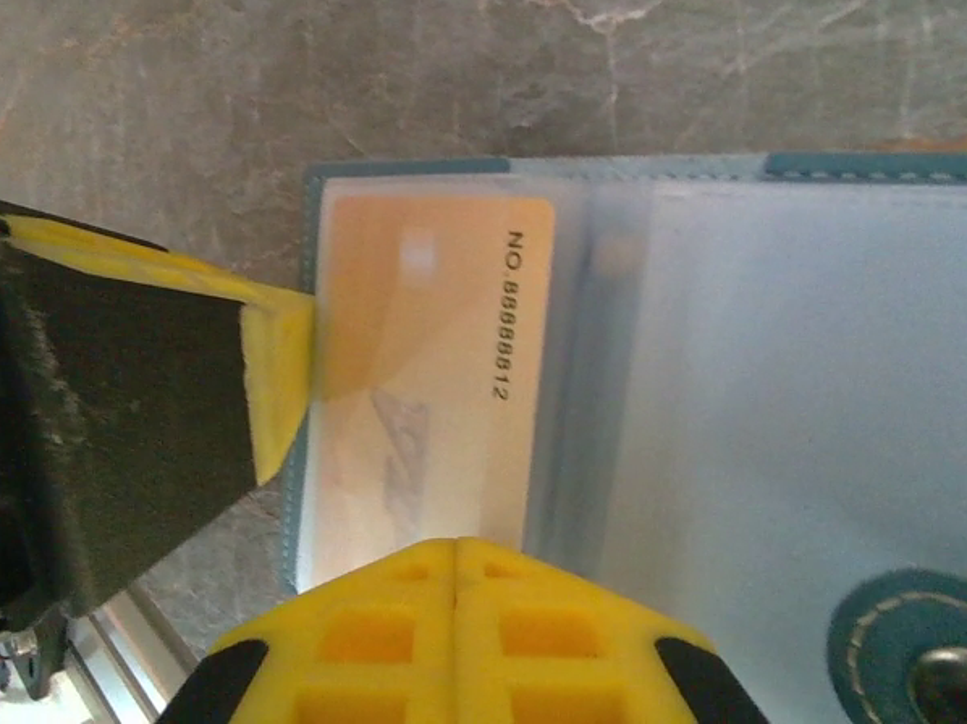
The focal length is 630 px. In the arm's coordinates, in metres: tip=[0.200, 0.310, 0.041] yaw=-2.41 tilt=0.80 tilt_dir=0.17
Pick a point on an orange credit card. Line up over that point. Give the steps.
Orange credit card: at (419, 322)
Where the gripper would land: (538, 528)
Gap right in the image ≈ -0.015 m
Gap up in the image ≈ 0.035 m
Image right, in the arm's axes = (cos(yaw), sin(yaw)) = (cos(-2.41), sin(-2.41)) = (-0.744, -0.668)
Image up, in the arm's axes = (-sin(yaw), cos(yaw)) = (0.668, -0.744)
Move = gap right × image right + gap up × image up = -0.015 × (-0.744, -0.668) + 0.035 × (0.668, -0.744) = (0.035, -0.016) m
New position = tip + move = (0.200, 0.310) + (0.035, -0.016) = (0.235, 0.294) m
Length of the move = √(0.035² + (-0.016)²) = 0.038 m
Lined up to begin with (within 0.02 m)? 0.038 ≥ 0.02, so no
